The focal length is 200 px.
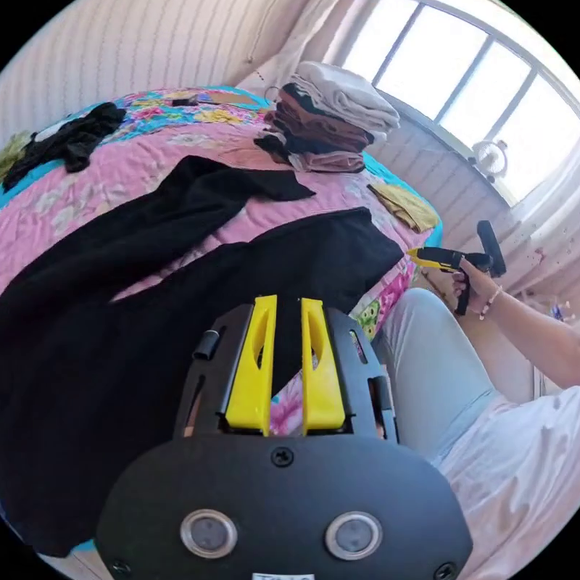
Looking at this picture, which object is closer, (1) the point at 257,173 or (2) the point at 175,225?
(2) the point at 175,225

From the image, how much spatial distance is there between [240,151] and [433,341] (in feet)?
2.449

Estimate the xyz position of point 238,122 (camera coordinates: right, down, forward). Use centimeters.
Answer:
(-23.4, -77.2, 73.7)

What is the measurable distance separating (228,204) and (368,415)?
0.416m

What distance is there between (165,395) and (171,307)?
0.366 feet

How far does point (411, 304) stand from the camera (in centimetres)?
45.6

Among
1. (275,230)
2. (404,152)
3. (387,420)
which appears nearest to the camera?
(387,420)

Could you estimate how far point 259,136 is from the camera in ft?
2.129

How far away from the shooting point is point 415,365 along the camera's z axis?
0.358 meters

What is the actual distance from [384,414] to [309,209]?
0.487 metres

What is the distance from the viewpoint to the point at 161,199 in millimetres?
356

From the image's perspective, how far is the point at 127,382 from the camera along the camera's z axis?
182mm

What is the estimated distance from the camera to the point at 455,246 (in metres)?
1.295

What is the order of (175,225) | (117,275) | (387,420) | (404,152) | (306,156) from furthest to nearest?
(404,152), (306,156), (175,225), (117,275), (387,420)

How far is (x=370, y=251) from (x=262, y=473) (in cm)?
47.1

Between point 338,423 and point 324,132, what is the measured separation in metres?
0.691

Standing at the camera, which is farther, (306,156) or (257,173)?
(306,156)

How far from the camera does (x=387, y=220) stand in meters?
0.588

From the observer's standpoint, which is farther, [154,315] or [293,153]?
[293,153]

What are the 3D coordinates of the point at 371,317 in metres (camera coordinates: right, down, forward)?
(0.177, 0.058, 0.418)

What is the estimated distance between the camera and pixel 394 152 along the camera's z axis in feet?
4.238

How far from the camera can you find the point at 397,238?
1.821ft

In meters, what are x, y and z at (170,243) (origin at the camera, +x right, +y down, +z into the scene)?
(-0.186, -0.074, 0.281)
